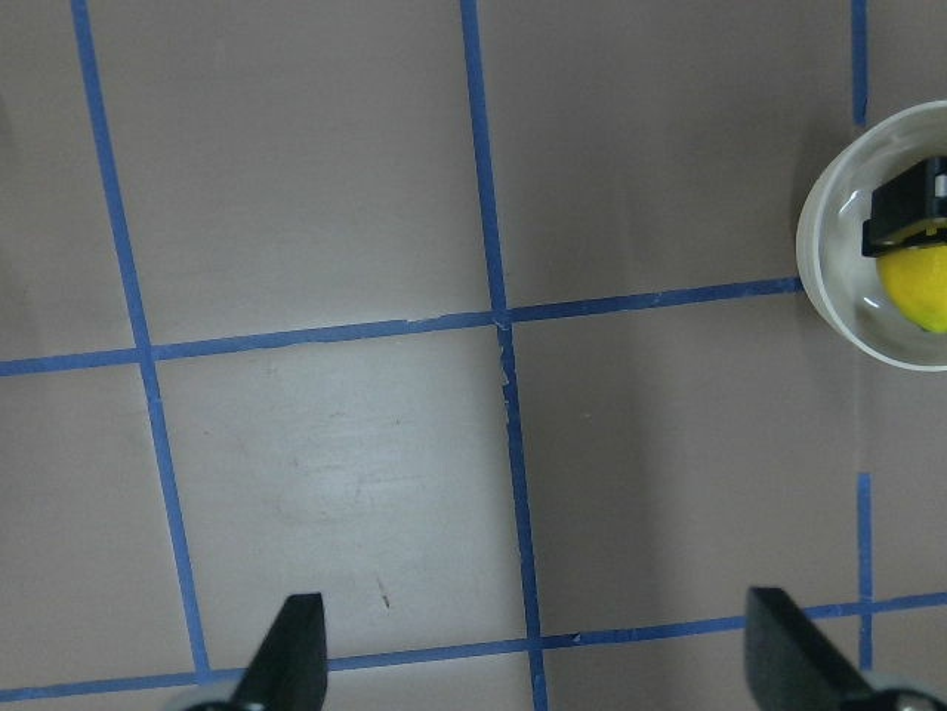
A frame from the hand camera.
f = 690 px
Measured left/right from the fingertips, the yellow lemon sits 0.234 meters right.
Looking down the gripper's axis, the fingertips are behind the yellow lemon by 0.243 meters.
